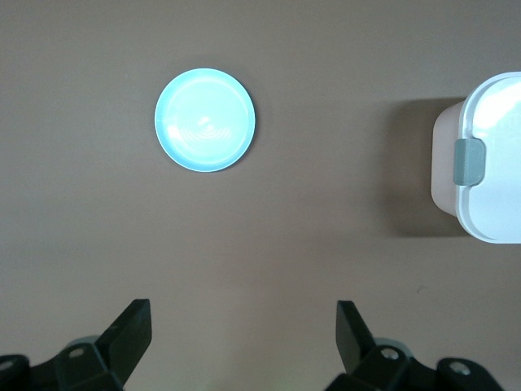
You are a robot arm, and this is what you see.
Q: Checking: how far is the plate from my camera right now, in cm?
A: 58.6 cm
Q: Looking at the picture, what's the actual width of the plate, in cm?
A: 18.4 cm
